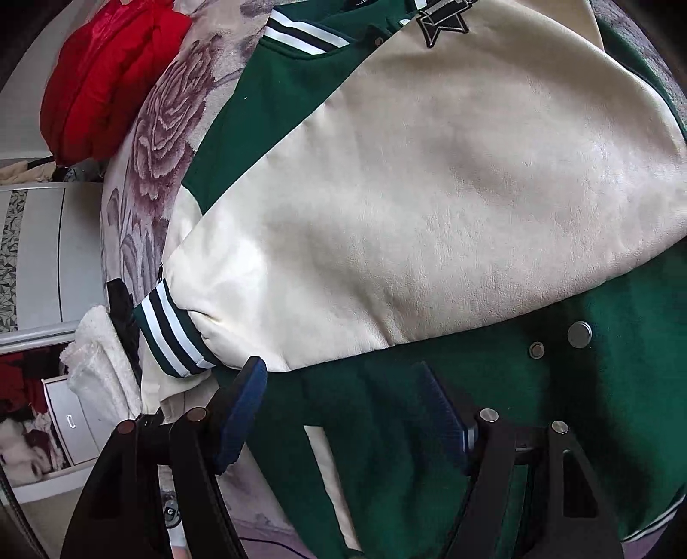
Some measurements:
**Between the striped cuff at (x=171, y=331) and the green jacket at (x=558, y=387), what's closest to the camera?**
The green jacket

